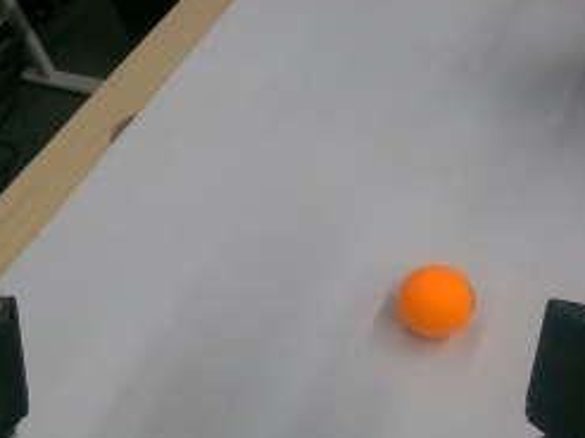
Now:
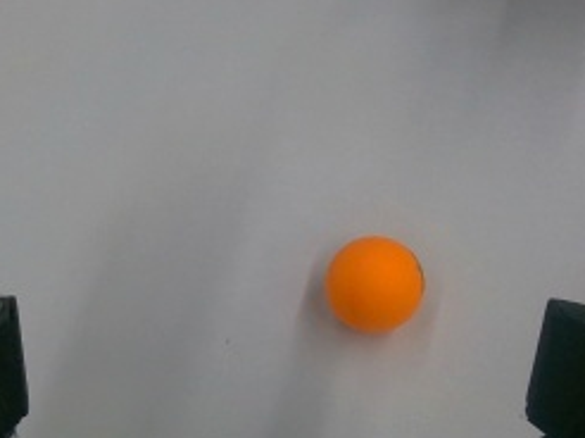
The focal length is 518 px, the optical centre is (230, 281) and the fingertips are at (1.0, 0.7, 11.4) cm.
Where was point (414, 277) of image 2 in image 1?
[467, 296]
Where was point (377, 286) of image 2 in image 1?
[436, 301]
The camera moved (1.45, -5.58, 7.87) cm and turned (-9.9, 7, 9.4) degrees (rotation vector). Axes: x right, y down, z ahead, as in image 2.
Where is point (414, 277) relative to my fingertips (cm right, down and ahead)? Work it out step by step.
Same point in image 1: (467, 296)
Lens distortion: small
Corrected for the turn = (467, 296) rotated by (9.9, -7, -9.4) degrees = (389, 175)
Disparity in y = 175 − 277 = -102 px
Pixels from centre = 175 − 281 = -106 px
Depth = (focal length × move down − pixels from centre × move ahead) / disparity = (518 × (-5.58) − (-106) × 7.87) / (-102) = (-2890.44 − (-834.22)) / (-102) = -2056.22 / (-102) = 20.2 cm
Right of the camera = (x − centre x) × depth / focal length = (414 − 230) × 20.2 / 518 = 7.2 cm
Down from the camera = (y − centre y) × depth / focal length = (277 − 281) × 20.2 / 518 = -0.2 cm
From the fingertips = (right, down, depth) − fingertips = (7.2, -0.2, 20.2) − (1.0, 0.7, 11.4) = (6.2, -0.9, 8.8) cm
Between the fingers? no
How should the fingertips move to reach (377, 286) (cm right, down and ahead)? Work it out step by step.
Same point in image 1: (436, 301)
Lens distortion: small
Corrected for the turn = (436, 301) rotated by (9.9, -7, -9.4) degrees = (361, 184)
Disparity in y = 184 − 286 = -102 px
Pixels from centre = 184 − 281 = -97 px
Depth = (focal length × move down − pixels from centre × move ahead) / disparity = (518 × (-5.58) − (-97) × 7.87) / (-102) = (-2890.44 − (-763.39)) / (-102) = -2127.05 / (-102) = 20.9 cm
Right of the camera = (x − centre x) × depth / focal length = (377 − 230) × 20.9 / 518 = 5.9 cm
Down from the camera = (y − centre y) × depth / focal length = (286 − 281) × 20.9 / 518 = 0.2 cm
From the fingertips = (right, down, depth) − fingertips = (5.9, 0.2, 20.9) − (1.0, 0.7, 11.4) = (4.9, -0.5, 9.5) cm
Between the fingers? no
